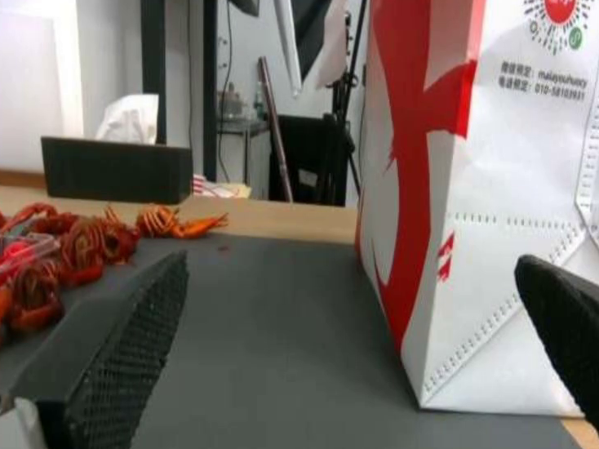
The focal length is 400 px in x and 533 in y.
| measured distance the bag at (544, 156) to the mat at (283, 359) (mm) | 192 |
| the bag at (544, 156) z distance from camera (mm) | 210 |
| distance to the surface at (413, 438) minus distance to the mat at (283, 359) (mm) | -68 |
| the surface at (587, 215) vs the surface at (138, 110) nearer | surface at (587, 215) |
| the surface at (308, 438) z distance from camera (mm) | 214 |
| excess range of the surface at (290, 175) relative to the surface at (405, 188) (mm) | 2573 |
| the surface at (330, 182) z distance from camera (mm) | 2450 |
